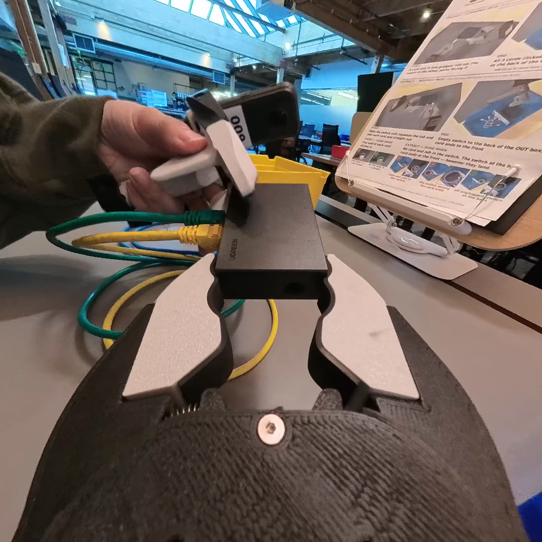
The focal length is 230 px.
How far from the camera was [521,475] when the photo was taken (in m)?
0.156

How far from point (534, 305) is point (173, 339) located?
0.528 m

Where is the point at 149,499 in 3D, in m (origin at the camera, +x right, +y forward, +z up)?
(-0.022, 0.041, -0.041)

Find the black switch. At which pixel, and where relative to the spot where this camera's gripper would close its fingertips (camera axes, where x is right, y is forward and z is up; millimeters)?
(272,234), offset (1, -20, 12)

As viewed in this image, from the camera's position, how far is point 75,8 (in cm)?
445.7

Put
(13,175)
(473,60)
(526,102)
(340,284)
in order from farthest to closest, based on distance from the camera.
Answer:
(473,60)
(526,102)
(13,175)
(340,284)

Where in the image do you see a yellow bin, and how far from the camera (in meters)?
(293, 176), 0.473 meters

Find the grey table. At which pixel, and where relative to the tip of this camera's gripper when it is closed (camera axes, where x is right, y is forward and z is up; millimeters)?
(469, 344), offset (225, 114, -92)

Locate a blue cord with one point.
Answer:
(164,250)

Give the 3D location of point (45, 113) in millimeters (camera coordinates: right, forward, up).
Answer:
(-181, 182, 126)

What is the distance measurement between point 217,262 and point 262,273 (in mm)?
23

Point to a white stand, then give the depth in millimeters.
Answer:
(411,244), 472 millimeters

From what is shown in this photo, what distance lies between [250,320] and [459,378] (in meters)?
0.210

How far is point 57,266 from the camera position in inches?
10.63

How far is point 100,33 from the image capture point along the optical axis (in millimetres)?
4815

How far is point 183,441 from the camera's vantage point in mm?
48

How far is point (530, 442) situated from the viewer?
176 mm

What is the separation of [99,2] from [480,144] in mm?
7339

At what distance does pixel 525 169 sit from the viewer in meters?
0.283

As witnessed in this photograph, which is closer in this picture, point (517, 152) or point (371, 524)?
point (371, 524)

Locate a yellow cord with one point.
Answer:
(202, 233)

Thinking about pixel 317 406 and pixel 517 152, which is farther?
pixel 517 152

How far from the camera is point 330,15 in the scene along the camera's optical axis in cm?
479.6
